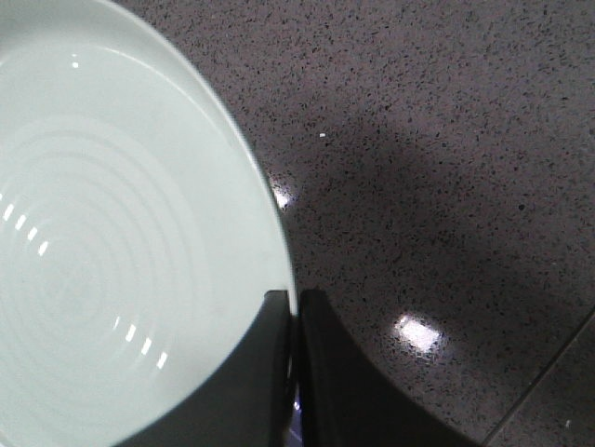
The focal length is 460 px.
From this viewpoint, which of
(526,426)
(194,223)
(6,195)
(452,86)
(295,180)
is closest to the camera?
(194,223)

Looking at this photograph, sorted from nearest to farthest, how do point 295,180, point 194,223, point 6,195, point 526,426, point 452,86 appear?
point 194,223, point 6,195, point 526,426, point 452,86, point 295,180

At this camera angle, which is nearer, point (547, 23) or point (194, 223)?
point (194, 223)

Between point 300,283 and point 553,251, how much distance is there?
0.154 m

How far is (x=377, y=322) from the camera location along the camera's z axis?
0.954 feet

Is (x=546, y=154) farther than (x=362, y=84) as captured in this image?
No

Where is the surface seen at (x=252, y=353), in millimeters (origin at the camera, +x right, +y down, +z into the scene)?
(-8, 27, 84)

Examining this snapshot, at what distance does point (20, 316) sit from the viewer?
0.527 feet

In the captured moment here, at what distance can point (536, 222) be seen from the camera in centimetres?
26.7

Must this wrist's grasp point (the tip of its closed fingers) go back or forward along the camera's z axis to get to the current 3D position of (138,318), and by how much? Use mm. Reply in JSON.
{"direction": "forward", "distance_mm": 26}

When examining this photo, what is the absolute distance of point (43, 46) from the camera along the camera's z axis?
0.150 m

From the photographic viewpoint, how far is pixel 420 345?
0.281 meters

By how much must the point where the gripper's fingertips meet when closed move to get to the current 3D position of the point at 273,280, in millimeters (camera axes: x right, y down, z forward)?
(-6, -9, 9)

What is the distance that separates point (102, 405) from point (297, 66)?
0.258 meters

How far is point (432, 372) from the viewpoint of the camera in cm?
27.7

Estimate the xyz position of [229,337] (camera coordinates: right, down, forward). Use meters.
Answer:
(-0.020, 0.038, 0.135)

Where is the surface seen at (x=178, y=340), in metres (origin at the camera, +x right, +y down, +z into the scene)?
(-0.036, 0.041, 0.141)

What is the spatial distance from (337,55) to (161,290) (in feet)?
0.780

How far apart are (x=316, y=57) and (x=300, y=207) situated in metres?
0.110

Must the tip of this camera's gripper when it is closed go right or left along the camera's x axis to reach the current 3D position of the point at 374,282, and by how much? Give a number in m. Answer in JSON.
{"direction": "right", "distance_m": 0.050}

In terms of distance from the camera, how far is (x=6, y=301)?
0.532 ft

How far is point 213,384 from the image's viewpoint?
0.242 feet

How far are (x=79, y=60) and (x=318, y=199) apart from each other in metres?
0.192

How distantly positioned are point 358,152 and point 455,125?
2.49 inches

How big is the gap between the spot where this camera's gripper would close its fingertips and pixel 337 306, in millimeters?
185

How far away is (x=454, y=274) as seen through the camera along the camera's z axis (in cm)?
27.9
